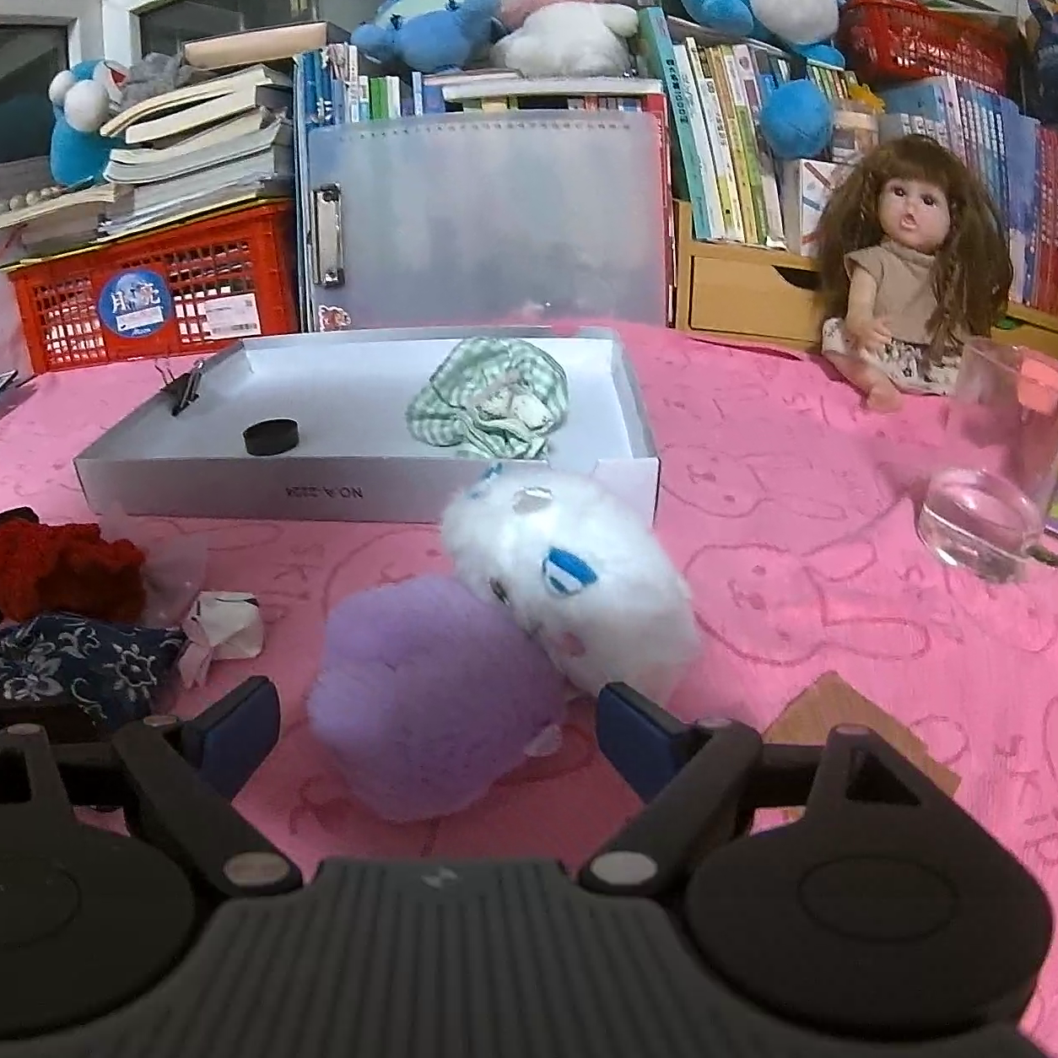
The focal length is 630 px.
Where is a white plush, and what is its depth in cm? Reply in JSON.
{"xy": [545, 542], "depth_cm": 16.1}
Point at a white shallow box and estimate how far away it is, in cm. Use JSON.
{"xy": [348, 386], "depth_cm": 43.9}
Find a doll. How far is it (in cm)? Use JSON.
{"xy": [915, 268], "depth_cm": 37.7}
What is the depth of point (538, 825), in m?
0.157
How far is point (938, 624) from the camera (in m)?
0.198
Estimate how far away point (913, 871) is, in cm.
4.5
